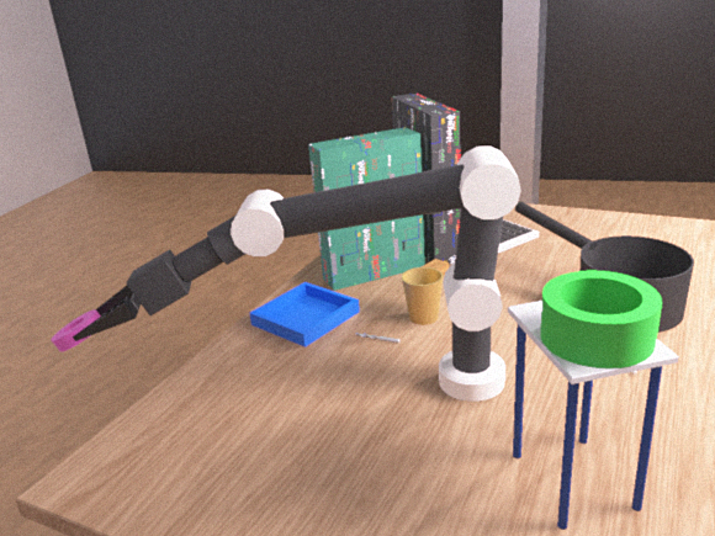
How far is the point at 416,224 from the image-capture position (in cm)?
125.1

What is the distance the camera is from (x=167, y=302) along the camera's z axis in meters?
0.900

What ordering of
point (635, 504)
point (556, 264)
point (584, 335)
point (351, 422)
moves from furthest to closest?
1. point (556, 264)
2. point (351, 422)
3. point (635, 504)
4. point (584, 335)

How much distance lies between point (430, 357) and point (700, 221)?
2.524ft

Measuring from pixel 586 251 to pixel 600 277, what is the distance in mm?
464

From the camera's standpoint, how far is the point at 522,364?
739 millimetres

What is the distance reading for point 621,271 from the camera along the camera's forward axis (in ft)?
3.793

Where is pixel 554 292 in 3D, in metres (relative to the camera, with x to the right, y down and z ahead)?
(0.193, 0.024, 0.648)

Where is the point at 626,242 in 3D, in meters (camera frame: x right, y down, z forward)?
(0.462, -0.044, 1.133)

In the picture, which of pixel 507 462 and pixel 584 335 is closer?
pixel 584 335

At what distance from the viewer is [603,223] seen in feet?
4.686

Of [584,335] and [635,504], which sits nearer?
[584,335]

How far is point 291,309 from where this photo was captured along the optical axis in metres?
1.175

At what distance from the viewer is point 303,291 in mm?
1215

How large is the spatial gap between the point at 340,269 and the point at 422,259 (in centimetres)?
16.9

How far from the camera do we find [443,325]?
1.092 meters

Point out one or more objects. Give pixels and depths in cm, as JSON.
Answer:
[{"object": "box", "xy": [374, 242], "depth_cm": 123.0}, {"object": "cup", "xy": [423, 295], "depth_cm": 106.6}]

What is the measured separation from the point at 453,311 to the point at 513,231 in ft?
1.929
